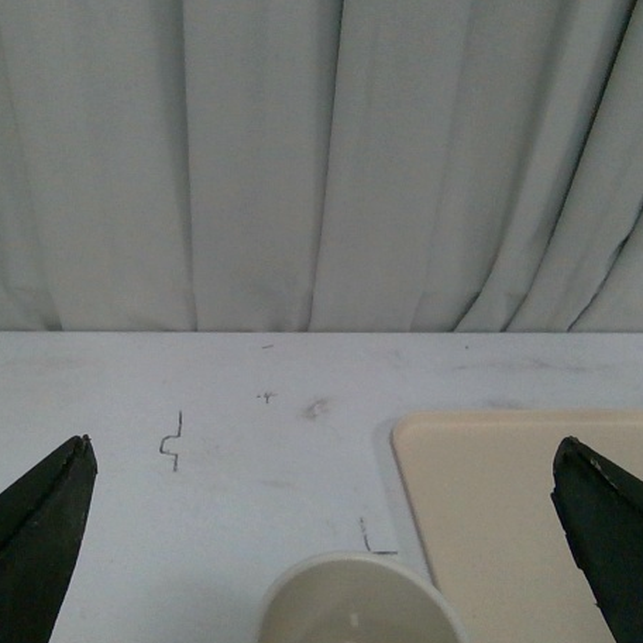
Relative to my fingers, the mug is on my right.
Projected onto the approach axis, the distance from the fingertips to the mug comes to 10.3cm.
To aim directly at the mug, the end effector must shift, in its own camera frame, down.
